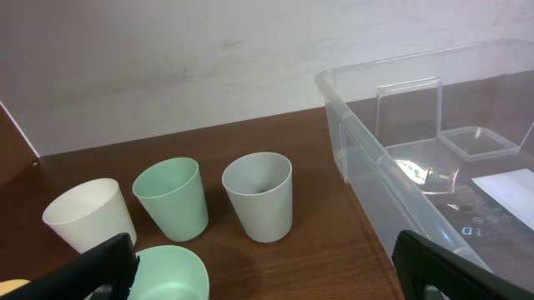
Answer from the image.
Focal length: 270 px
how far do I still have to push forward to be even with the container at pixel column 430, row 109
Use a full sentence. The approach-axis offset between the TCP and the container at pixel column 430, row 109 is 32.3cm.
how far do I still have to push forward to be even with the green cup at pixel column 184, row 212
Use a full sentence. The approach-axis offset between the TCP and the green cup at pixel column 184, row 212 is 17.4cm.
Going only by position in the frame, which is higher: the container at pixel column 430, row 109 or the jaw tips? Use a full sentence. In the frame, the container at pixel column 430, row 109 appears higher than the jaw tips.
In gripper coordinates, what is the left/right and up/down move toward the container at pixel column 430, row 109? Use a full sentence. To center the container at pixel column 430, row 109 on the tool axis, the gripper moves 24.6cm right and 5.1cm down.
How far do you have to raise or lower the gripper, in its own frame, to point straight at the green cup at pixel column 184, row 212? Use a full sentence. The gripper's vertical error to the green cup at pixel column 184, row 212, expressed in its own frame, is 12.7cm down.
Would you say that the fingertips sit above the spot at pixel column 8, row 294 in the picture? Yes.
